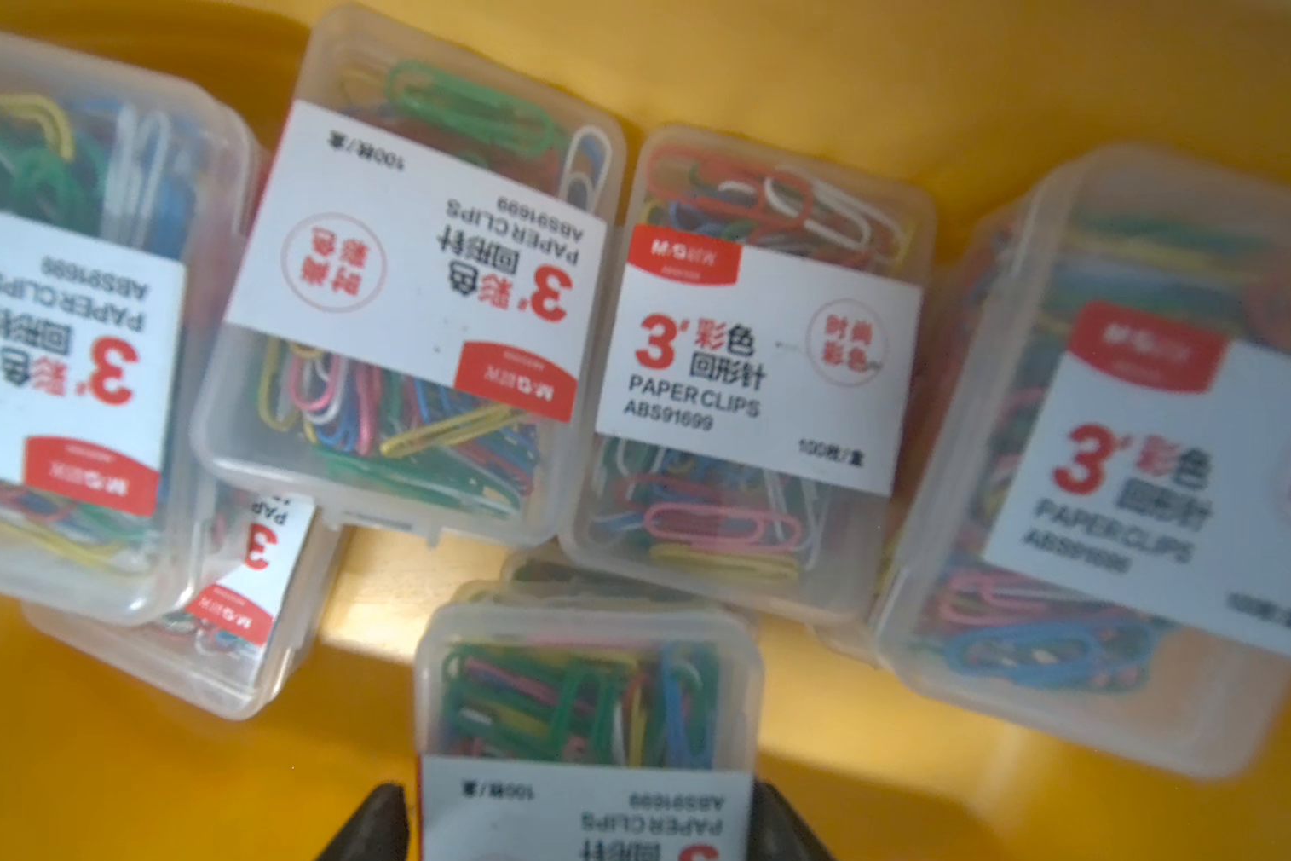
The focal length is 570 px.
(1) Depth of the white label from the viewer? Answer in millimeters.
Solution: 90
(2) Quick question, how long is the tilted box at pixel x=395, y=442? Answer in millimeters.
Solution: 70
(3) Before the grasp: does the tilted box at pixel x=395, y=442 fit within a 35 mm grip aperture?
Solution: no
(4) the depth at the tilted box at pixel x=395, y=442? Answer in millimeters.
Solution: 86
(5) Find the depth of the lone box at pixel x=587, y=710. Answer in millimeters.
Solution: 79
